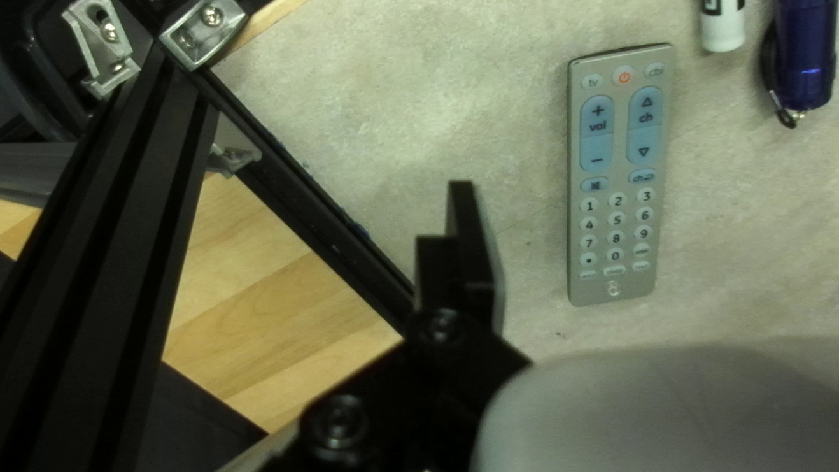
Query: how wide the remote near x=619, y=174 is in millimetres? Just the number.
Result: 49
